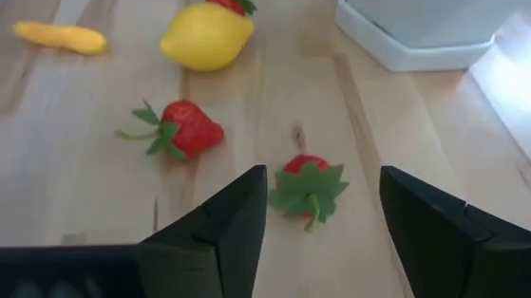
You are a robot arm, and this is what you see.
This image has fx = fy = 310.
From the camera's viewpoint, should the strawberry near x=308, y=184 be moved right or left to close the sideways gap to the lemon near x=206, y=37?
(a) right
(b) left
b
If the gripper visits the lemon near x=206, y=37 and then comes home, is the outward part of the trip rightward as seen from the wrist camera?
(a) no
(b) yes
a
